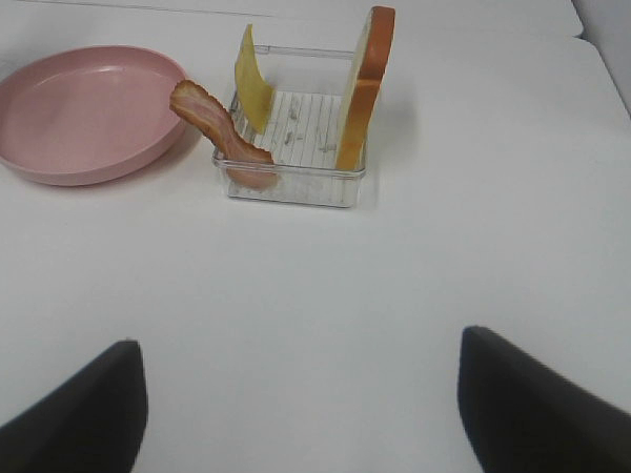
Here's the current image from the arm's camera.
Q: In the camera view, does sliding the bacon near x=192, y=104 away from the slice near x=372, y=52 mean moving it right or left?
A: left
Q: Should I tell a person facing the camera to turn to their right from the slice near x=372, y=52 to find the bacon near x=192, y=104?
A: yes
